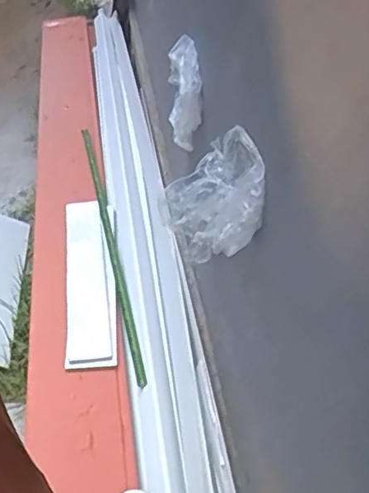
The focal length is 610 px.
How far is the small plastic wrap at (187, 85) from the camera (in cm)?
127.0
